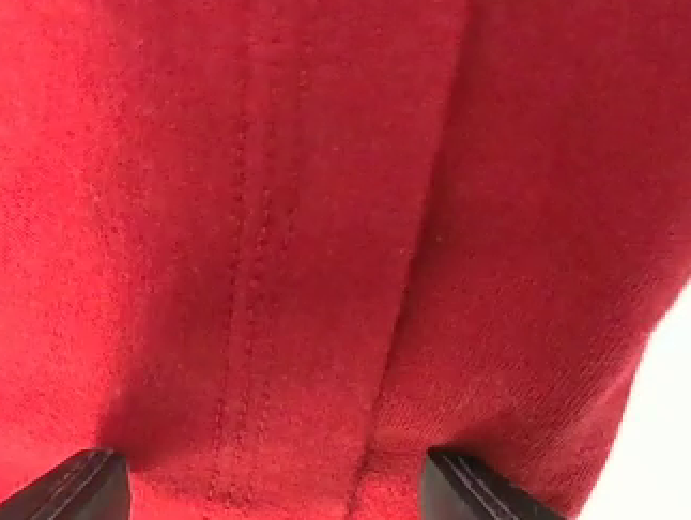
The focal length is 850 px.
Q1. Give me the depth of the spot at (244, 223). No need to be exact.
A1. About 5 inches.

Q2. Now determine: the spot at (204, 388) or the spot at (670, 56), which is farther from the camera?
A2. The spot at (204, 388).

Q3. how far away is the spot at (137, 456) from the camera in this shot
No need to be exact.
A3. About 6 inches.

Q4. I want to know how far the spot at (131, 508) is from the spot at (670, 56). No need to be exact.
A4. About 5 inches.

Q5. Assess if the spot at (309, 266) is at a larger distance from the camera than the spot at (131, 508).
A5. No.

